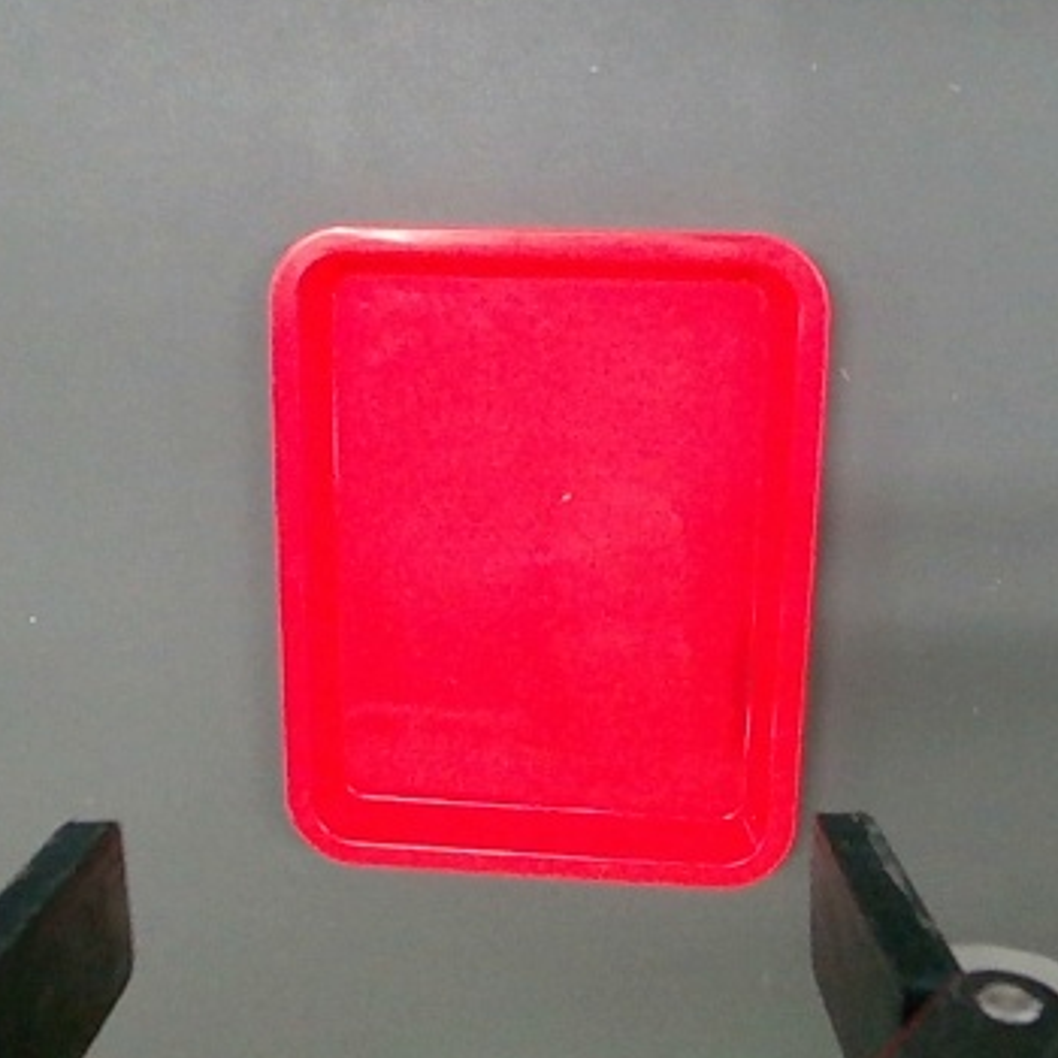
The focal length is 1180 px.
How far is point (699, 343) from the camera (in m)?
0.574
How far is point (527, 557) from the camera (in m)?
0.604
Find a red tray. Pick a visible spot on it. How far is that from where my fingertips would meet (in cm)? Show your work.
Where the fingertips would meet: pixel (473, 894), depth ≈ 16.4 cm
Red tray: pixel (548, 436), depth ≈ 59.0 cm
Forward = object depth - fingertip depth = 59.0 - 16.4 = 42.6 cm
Right of the fingertips ≈ 1.1 cm
Down from the fingertips ≈ -7.0 cm
Total distance = √(forward² + right² + down²) = √(42.6² + 1.1² + (-7.0)²) = 43.2 cm
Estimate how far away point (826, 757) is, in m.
0.614
